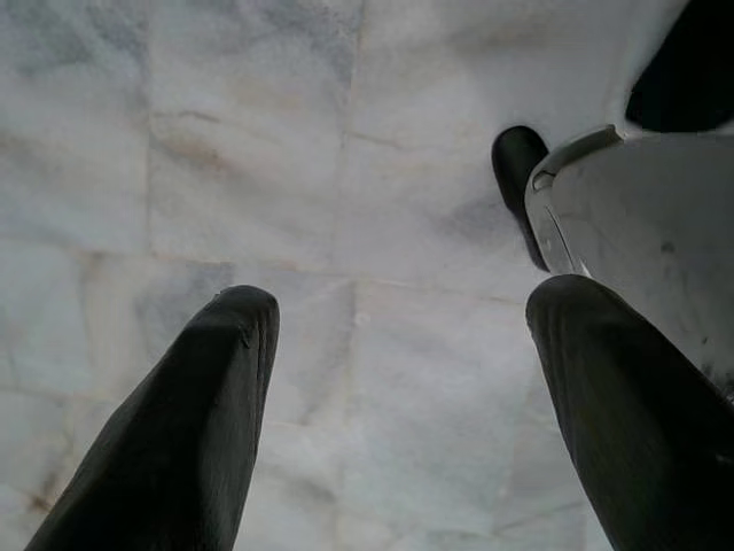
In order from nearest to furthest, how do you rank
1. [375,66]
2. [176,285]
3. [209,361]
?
1. [209,361]
2. [375,66]
3. [176,285]

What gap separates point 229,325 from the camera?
0.08 metres

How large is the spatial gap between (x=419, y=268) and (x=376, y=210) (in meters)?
0.10

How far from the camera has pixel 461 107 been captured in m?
0.59

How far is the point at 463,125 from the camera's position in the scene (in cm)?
59.2

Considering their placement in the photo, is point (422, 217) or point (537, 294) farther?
point (422, 217)

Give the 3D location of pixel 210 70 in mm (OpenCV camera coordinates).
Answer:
(-217, -277, 613)

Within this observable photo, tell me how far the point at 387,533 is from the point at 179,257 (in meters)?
0.55

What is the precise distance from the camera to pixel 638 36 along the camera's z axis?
54.4 cm

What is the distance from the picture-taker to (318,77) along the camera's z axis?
23.56 inches

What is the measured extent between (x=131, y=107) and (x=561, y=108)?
57.2 centimetres

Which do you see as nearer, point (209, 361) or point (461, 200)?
point (209, 361)

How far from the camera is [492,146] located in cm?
59.4

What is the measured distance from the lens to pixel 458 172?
1.992ft

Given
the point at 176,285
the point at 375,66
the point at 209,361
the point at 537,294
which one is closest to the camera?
the point at 209,361

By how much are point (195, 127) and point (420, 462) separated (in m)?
0.59

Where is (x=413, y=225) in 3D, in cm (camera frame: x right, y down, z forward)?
(5.3, -7.2, 63.2)

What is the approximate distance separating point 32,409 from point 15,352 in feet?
0.36

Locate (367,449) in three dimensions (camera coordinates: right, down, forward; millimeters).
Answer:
(-10, 266, 732)

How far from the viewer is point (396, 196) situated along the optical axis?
626mm

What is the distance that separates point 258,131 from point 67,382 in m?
0.56

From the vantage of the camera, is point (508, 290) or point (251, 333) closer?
point (251, 333)

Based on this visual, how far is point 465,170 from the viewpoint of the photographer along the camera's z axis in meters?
0.61
